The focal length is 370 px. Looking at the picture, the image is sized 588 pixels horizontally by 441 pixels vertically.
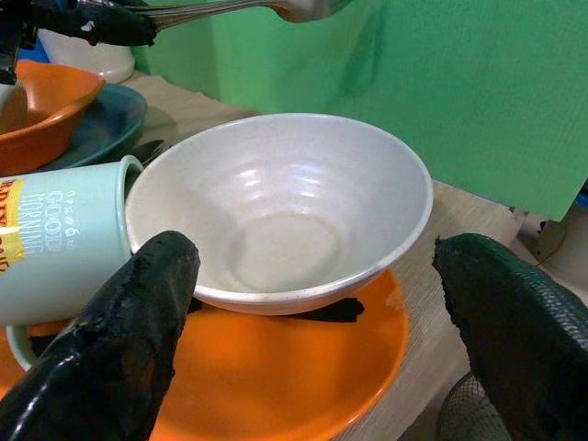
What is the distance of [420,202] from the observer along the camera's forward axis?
175mm

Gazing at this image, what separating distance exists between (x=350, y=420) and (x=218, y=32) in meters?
0.378

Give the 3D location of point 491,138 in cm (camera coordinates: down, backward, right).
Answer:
(-5.6, -25.6, 13.7)

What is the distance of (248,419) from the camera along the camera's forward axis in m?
0.158

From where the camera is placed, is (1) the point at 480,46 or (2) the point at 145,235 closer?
(2) the point at 145,235

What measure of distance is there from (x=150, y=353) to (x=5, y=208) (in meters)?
0.132

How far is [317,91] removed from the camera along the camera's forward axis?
33.7 cm

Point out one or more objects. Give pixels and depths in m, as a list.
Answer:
- white bowl (277,216): 0.235 m

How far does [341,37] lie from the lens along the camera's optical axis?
0.294m

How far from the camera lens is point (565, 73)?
211 millimetres

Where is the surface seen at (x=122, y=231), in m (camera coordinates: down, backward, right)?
(0.006, -0.162, -0.075)

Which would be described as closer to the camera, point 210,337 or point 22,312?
point 22,312

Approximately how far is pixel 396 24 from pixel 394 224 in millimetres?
161

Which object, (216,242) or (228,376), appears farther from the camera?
(216,242)

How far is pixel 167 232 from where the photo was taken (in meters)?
0.095

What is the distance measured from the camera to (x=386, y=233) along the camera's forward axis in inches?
7.37

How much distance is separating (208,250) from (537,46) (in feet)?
0.734

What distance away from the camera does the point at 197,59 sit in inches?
16.90
